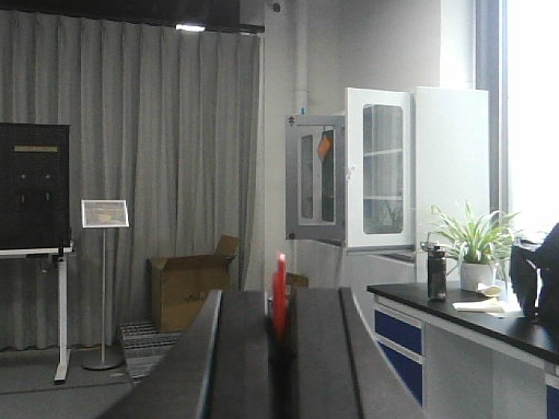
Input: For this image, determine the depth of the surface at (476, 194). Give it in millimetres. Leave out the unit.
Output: 2757
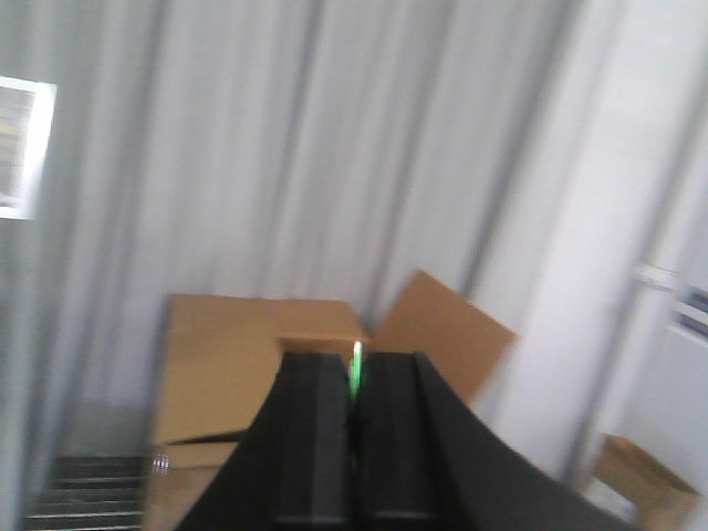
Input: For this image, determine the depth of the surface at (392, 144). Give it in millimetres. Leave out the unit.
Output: 1350
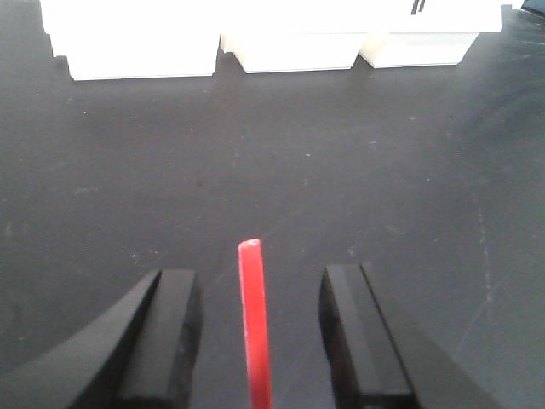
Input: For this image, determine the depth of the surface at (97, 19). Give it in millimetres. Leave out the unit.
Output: 324
